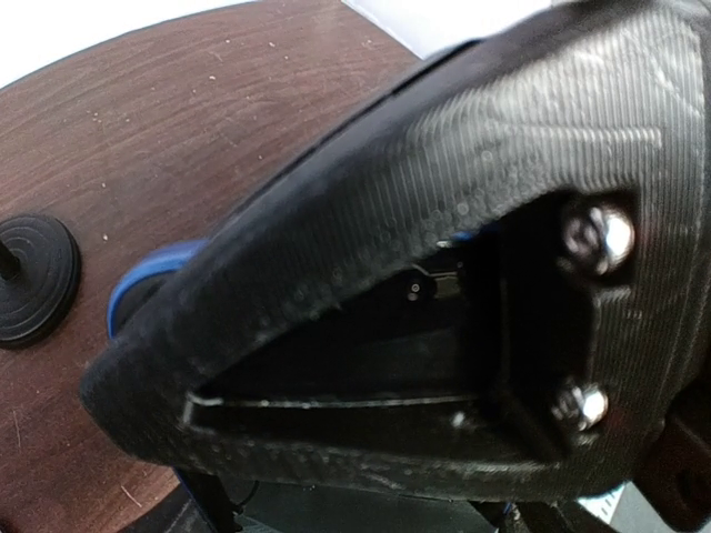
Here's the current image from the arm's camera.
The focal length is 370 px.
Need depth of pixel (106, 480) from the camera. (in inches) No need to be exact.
about 7 inches
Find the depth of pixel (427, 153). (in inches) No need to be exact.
about 1 inch
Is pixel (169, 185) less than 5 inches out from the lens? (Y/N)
N
